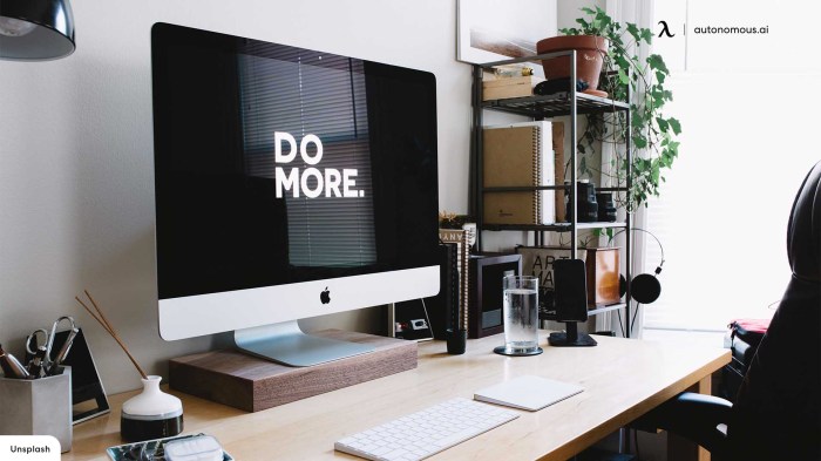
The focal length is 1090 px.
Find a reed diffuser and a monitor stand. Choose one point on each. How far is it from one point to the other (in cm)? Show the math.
Reed diffuser: at (148, 401), depth ~ 142.5 cm
Monitor stand: at (294, 345), depth ~ 172.2 cm
Difference in the image plane ~ 16.6 cm
Depth difference = 172.2 - 142.5 = 29.7 cm
Distance = sqrt(difference in the image plane**2 + depth difference**2) = sqrt(16.6**2 + 29.7**2) = 34.0 cm
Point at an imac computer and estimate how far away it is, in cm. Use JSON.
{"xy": [287, 190], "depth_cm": 165.9}
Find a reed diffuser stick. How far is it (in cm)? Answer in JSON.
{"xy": [109, 329], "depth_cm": 146.8}
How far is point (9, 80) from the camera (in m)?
1.527
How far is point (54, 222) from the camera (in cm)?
157.4
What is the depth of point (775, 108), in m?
2.634
